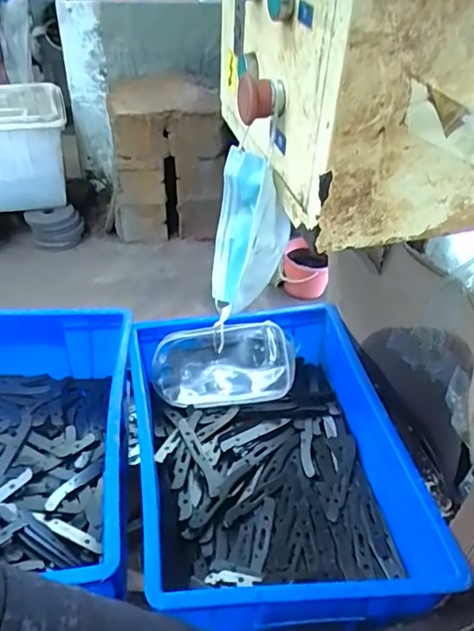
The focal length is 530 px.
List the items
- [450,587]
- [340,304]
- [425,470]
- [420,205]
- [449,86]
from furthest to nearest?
[340,304]
[425,470]
[450,587]
[420,205]
[449,86]

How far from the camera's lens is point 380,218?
1.361 ft

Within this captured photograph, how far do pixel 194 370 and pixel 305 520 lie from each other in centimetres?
24.6

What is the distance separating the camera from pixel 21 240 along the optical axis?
2.224 meters

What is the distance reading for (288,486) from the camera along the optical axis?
652 mm

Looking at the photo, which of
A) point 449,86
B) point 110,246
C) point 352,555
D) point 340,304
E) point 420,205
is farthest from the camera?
point 110,246

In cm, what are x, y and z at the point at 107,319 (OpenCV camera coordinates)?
(-18.9, 0.6, 77.3)

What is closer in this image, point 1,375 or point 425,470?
point 425,470

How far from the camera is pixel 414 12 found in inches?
12.42

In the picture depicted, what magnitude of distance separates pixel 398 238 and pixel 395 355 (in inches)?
9.88

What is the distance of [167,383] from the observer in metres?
0.748

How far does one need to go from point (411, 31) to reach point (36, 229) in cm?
206.2

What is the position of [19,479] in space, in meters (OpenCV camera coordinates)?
(-0.257, 0.193, 0.625)

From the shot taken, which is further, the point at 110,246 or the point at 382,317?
the point at 110,246

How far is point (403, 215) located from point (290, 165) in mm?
101

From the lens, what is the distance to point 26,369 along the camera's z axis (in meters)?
0.802

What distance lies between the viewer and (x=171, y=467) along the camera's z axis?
65.1 centimetres

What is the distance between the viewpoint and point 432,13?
0.319 metres

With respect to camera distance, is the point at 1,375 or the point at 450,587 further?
the point at 1,375

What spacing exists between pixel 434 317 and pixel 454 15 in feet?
1.000

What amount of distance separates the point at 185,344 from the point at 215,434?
139mm

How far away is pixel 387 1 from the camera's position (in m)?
0.308

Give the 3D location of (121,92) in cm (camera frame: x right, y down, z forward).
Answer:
(-42.8, -82.4, 197.0)
